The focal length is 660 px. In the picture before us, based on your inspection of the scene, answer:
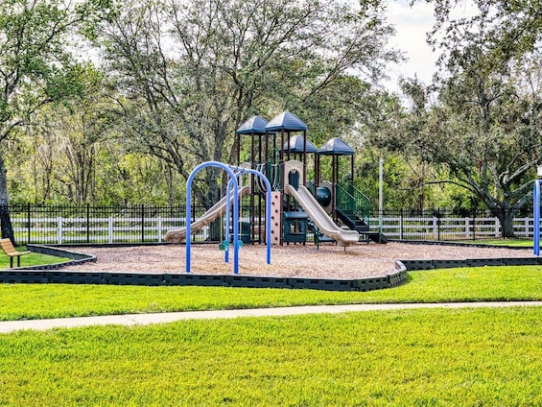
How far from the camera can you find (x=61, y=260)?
18390mm

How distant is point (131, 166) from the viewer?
1692 inches

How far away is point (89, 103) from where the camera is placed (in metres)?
29.9

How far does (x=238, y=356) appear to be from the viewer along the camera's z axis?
6327 mm

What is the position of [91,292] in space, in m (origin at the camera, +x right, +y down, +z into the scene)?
(-2.96, 1.46, 10.91)

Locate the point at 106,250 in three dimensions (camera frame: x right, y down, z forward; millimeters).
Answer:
(-5348, 1508, 21431)

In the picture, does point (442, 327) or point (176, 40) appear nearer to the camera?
point (442, 327)

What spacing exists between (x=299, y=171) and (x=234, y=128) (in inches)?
317

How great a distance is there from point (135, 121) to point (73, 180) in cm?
1486

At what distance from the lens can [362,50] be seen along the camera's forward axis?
29.9 m

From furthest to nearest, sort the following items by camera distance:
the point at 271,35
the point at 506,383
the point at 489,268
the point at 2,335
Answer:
the point at 271,35, the point at 489,268, the point at 2,335, the point at 506,383

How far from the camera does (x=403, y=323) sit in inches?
322

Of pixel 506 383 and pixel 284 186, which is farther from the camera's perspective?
pixel 284 186

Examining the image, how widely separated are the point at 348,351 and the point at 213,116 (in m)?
24.3

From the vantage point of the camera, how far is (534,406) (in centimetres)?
506

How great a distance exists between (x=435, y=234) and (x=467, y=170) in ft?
11.7

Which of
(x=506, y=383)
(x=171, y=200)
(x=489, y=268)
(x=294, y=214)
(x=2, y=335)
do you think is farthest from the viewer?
(x=171, y=200)

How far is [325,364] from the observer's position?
610 centimetres

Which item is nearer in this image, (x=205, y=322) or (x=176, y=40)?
(x=205, y=322)

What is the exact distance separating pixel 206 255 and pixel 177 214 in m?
16.7

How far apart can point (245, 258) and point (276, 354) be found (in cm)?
1090

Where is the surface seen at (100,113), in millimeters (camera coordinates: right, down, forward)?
(-7691, -4040, 29777)

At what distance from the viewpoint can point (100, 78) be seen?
1136 inches
